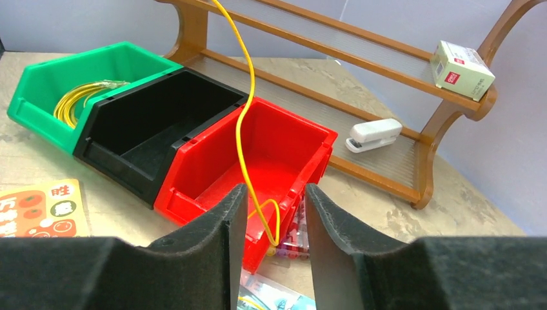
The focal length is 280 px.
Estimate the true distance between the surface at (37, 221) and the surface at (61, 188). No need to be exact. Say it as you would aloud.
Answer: four centimetres
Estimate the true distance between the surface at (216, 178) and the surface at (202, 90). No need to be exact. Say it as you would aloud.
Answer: thirteen centimetres
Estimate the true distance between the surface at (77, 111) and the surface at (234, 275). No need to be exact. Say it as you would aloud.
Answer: thirty-nine centimetres
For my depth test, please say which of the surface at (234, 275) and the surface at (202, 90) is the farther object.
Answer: the surface at (202, 90)
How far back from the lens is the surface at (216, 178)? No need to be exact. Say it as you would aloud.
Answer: thirty-five centimetres
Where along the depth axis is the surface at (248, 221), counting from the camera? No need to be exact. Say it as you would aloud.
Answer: thirty-two centimetres
